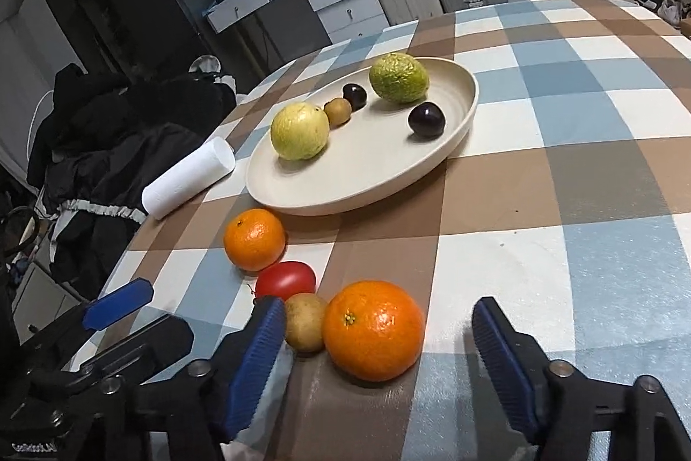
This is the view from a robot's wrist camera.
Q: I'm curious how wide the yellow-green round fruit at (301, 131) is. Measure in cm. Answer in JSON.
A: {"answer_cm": 4.9}
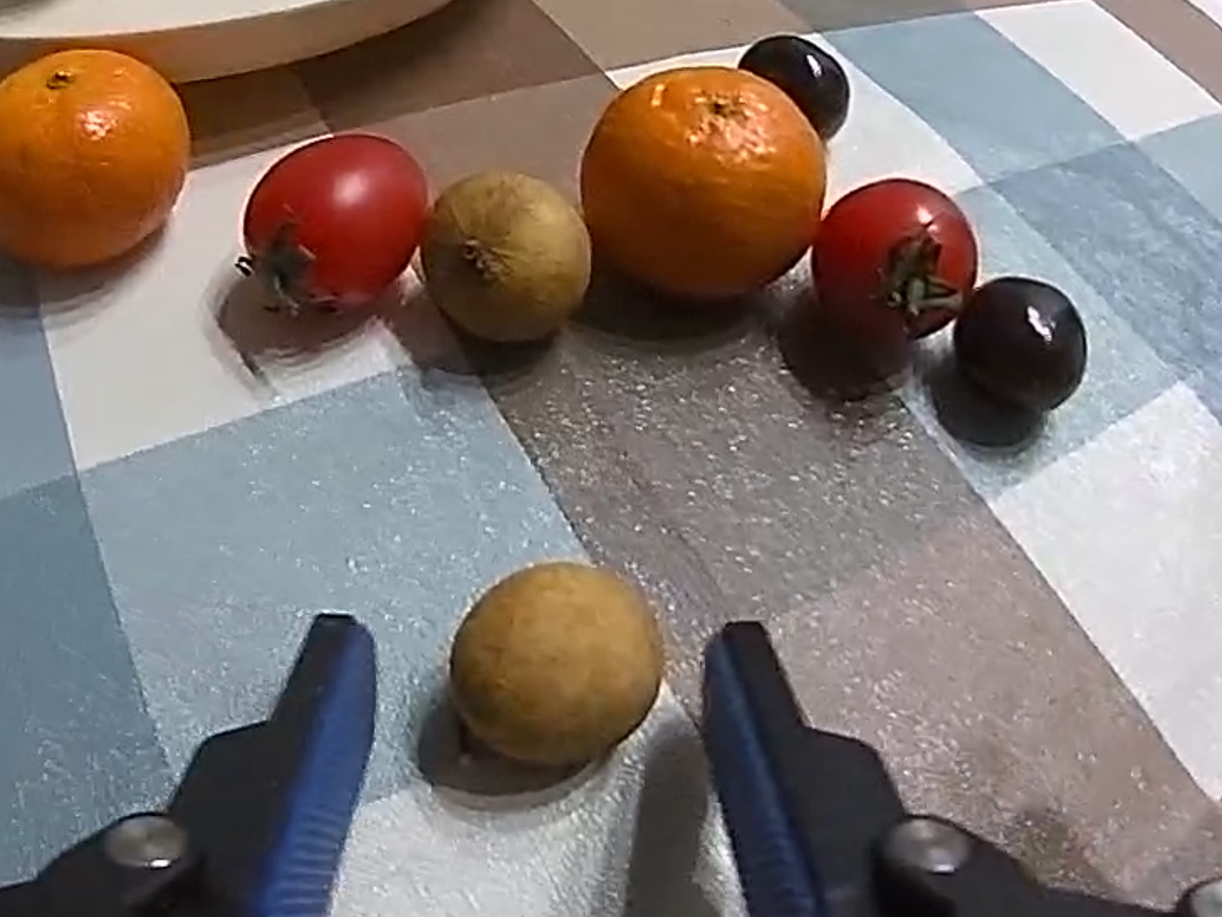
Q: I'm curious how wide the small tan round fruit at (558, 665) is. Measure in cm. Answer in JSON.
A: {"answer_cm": 2.5}
